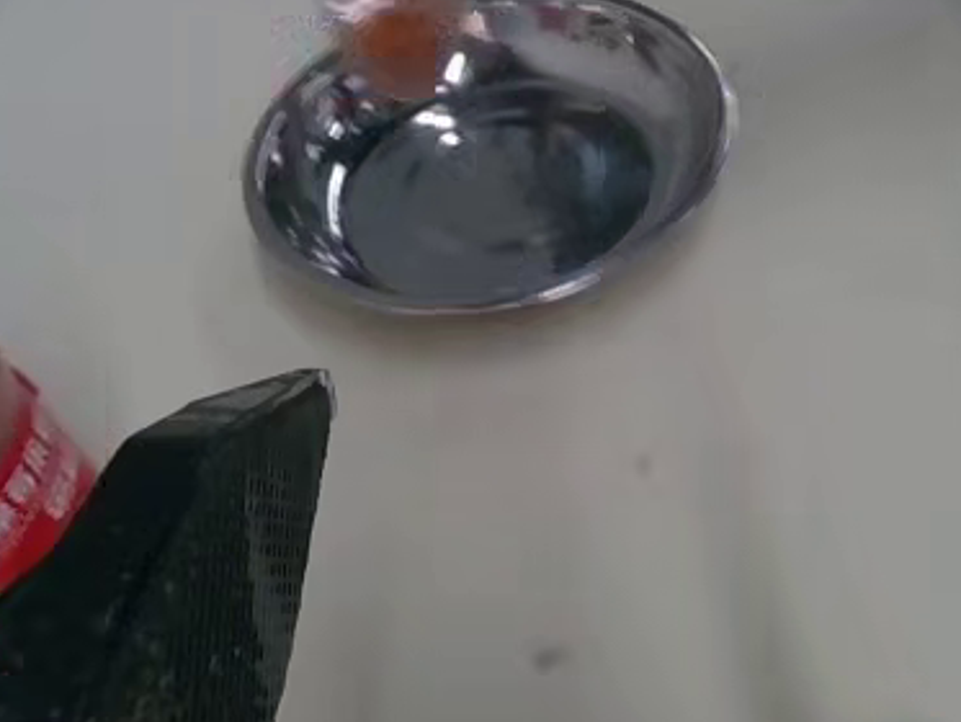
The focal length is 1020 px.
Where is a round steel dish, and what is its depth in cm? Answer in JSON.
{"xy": [568, 137], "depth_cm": 31.4}
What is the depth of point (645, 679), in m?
0.21
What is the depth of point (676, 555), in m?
0.22
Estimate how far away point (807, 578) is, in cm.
21.6
